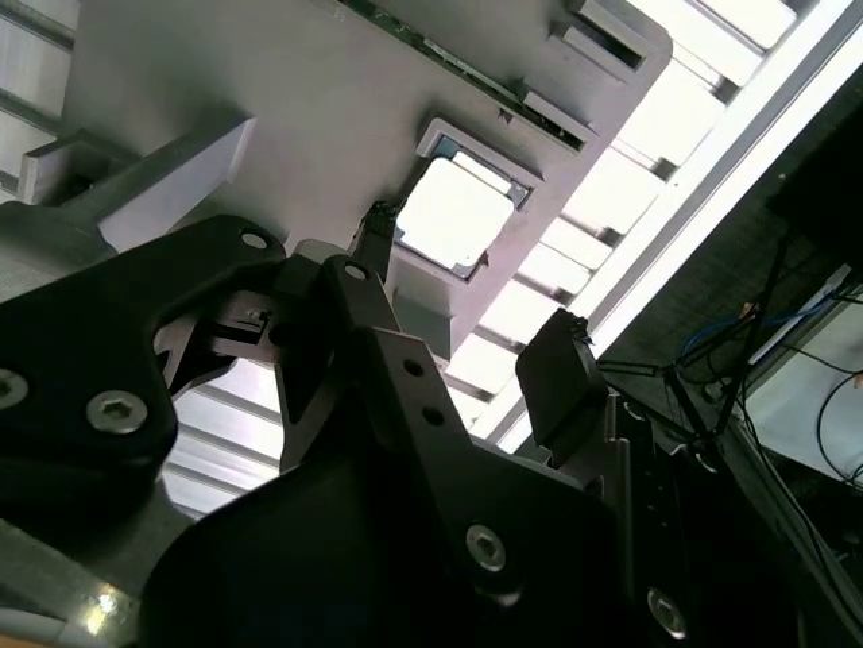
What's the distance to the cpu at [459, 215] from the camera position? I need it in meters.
Approximately 0.24 meters.

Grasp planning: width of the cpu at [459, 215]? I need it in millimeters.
Approximately 43 millimeters.

